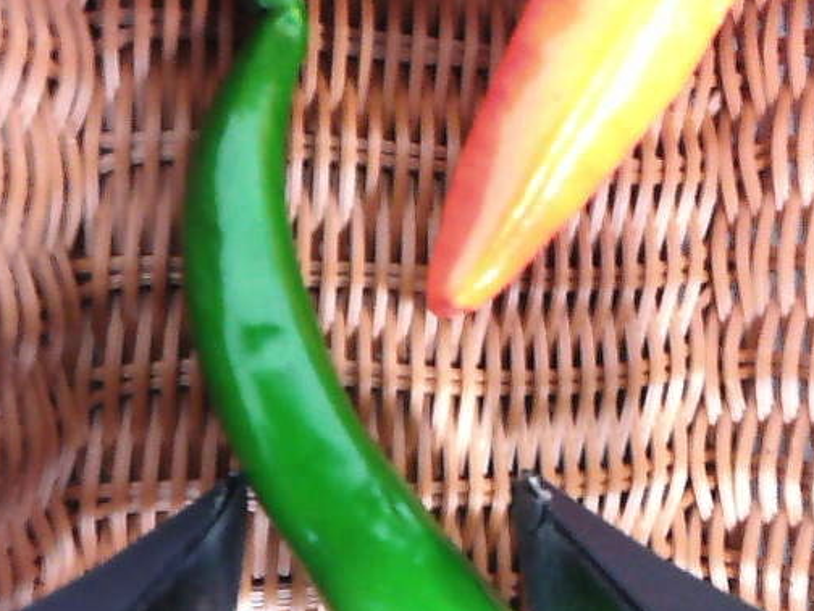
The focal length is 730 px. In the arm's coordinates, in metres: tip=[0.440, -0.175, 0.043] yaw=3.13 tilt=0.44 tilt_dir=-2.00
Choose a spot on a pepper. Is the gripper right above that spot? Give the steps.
Pepper: pixel (297, 429)
Going straight down, the gripper lands at: (367, 484)
Gap right in the image ≈ -0.016 m
Gap up in the image ≈ 0.014 m
Image right, in the arm's axes = (cos(yaw), sin(yaw)) = (cos(3.13), sin(3.13)) = (-1.000, 0.012)
Image up, in the arm's axes = (-sin(yaw), cos(yaw)) = (-0.012, -1.000)
Move = gap right × image right + gap up × image up = -0.016 × (-1.000, 0.012) + 0.014 × (-0.012, -1.000) = (0.016, -0.014) m
Goal = tip + move = (0.440, -0.175) + (0.016, -0.014) = (0.456, -0.189) m
Distance to move = √(0.016² + (-0.014)²) = 0.021 m
Lined up (within 0.02 m)? 0.021 ≥ 0.02, so no
